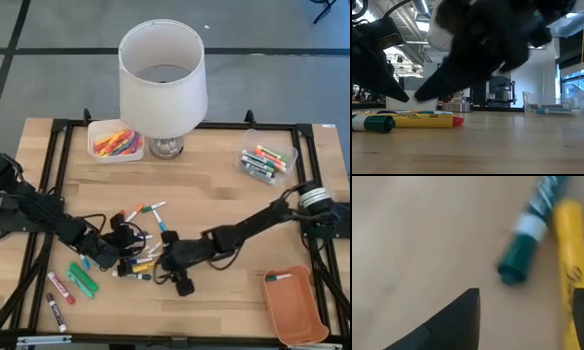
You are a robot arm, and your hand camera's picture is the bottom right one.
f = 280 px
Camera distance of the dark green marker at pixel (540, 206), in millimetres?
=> Maybe 160 millimetres.
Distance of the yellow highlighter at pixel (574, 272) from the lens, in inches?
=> It's 5.4 inches away.
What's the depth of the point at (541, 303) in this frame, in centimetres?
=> The point at (541, 303) sits about 14.7 centimetres away.
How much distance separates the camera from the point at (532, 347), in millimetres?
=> Its depth is about 137 millimetres.
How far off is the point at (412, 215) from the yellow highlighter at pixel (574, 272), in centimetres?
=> They're about 10.9 centimetres apart.
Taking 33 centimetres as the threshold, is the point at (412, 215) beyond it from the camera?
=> no
